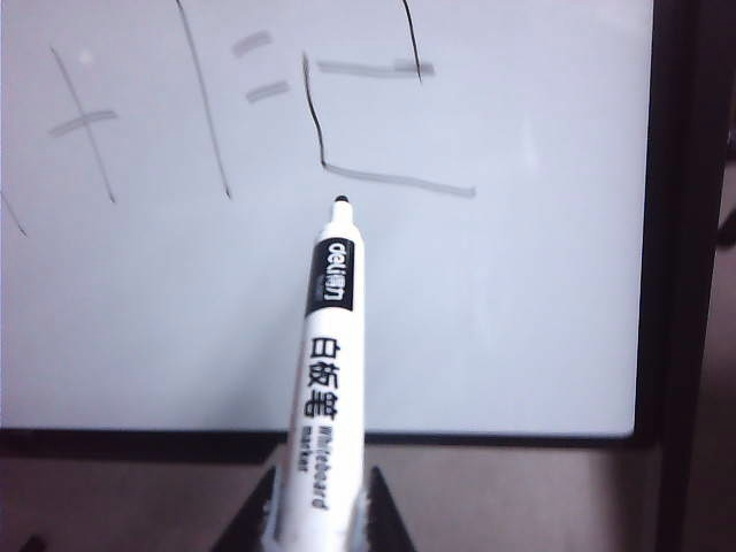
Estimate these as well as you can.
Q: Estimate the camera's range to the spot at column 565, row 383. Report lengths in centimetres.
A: ~40.7 centimetres
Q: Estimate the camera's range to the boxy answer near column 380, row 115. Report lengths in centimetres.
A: ~32.9 centimetres
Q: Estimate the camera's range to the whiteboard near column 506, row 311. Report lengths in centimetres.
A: ~38.4 centimetres
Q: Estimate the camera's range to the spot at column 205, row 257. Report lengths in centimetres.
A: ~41.0 centimetres
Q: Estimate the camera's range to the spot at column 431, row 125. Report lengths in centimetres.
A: ~32.7 centimetres
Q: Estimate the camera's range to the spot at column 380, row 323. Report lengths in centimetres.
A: ~41.1 centimetres
